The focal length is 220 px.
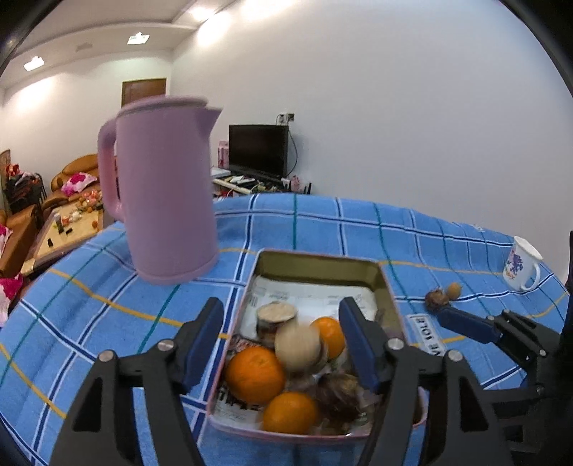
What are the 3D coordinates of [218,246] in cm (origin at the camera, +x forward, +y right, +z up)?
(34.7, -10.1, -0.1)

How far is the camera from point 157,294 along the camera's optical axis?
237 mm

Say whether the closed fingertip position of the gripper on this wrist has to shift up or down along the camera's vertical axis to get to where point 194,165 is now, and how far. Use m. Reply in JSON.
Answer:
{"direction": "up", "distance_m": 0.124}

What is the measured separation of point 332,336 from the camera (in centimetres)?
17.5

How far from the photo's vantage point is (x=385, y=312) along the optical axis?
0.20m

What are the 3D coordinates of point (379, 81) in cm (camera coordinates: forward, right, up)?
(101.8, 64.6, 106.9)

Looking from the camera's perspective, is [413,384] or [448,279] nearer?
[413,384]

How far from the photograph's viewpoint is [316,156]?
157.9cm

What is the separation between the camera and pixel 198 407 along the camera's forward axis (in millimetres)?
130

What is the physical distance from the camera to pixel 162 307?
0.719 ft

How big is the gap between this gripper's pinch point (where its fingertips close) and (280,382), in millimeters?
65

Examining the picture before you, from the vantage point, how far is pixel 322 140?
1.49 metres

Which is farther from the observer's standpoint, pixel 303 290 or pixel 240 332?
pixel 303 290

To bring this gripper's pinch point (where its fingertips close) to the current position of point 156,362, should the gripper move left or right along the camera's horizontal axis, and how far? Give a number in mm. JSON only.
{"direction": "left", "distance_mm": 45}

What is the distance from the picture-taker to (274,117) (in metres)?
1.71

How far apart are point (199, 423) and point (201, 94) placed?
128.06 inches

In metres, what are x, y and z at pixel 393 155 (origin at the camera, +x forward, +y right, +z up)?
(1.179, 0.720, 0.576)

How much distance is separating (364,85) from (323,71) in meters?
0.36

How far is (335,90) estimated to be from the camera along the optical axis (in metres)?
1.25

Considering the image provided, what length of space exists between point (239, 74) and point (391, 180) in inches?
74.56

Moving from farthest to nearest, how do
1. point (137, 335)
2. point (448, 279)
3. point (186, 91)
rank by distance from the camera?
1. point (186, 91)
2. point (448, 279)
3. point (137, 335)

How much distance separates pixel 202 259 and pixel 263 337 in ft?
0.48

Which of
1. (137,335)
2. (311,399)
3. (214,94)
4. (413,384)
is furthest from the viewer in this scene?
(214,94)

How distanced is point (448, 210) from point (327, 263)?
1.26 meters

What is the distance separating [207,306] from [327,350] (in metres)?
0.11

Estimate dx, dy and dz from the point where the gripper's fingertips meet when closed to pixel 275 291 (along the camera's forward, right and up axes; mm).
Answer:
(129, -6, -21)

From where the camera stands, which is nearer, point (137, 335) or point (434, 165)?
point (137, 335)
